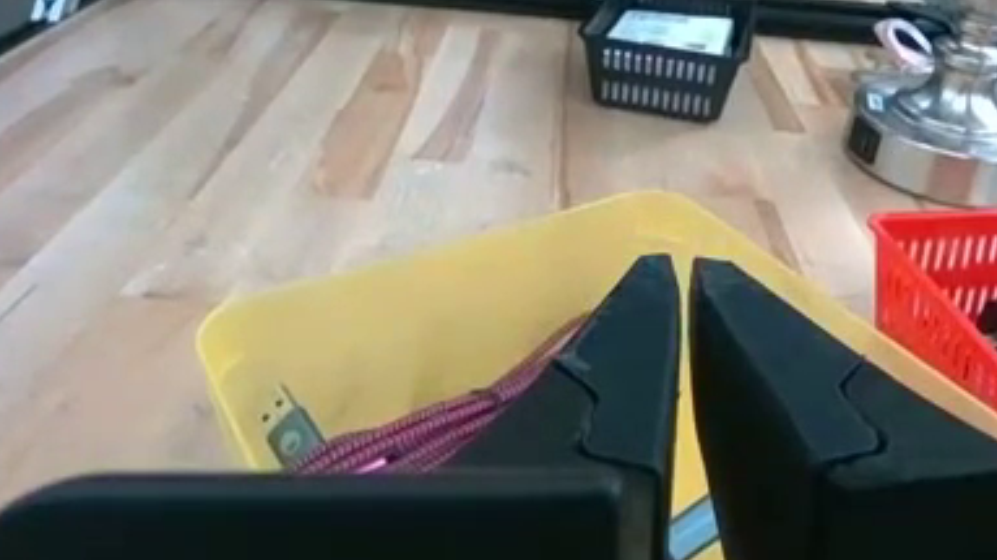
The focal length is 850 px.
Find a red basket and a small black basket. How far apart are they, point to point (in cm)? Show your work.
Red basket: pixel (972, 253), depth ≈ 38.7 cm
Small black basket: pixel (649, 79), depth ≈ 56.8 cm
Gap in the image plane ≈ 17.1 cm
Depth gap = 56.8 − 38.7 = 18.1 cm
Straight-line distance = √(gap in the image plane² + depth gap²) = √(17.1² + 18.1²) = 24.9 cm
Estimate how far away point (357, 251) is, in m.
0.406
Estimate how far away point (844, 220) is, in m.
0.483
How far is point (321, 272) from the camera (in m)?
0.388
